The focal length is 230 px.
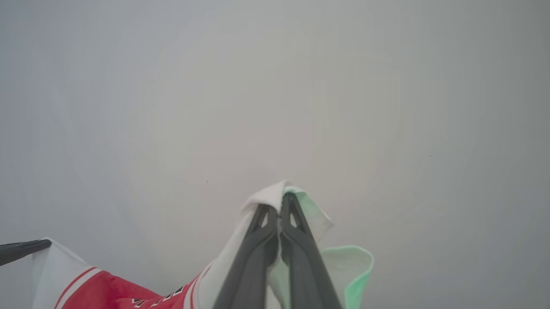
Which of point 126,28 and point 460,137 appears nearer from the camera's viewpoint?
point 460,137

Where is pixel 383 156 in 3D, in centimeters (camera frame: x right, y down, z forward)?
(17.5, 0.3, 37.1)

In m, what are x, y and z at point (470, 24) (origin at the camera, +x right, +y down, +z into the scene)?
(0.266, -0.178, 0.306)

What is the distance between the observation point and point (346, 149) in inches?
15.08

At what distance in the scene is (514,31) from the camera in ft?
0.966

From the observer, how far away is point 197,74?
40.6cm

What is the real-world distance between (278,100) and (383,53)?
0.171 metres

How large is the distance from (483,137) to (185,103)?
1.588ft

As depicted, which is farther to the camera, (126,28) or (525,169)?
(126,28)

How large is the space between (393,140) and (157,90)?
0.421 metres

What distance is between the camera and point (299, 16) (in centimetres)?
35.4

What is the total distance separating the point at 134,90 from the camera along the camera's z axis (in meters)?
0.442

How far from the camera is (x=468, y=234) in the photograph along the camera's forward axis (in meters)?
0.364

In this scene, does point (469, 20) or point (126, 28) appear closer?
point (469, 20)

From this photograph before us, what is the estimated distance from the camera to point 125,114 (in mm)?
458

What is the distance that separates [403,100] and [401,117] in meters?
0.026

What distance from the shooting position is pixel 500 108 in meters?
0.318

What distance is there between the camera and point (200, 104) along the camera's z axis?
0.420 meters

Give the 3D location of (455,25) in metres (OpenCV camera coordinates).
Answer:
(0.248, -0.178, 0.311)

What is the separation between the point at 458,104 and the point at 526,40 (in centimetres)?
11.4

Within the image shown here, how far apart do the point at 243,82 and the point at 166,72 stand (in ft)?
0.478
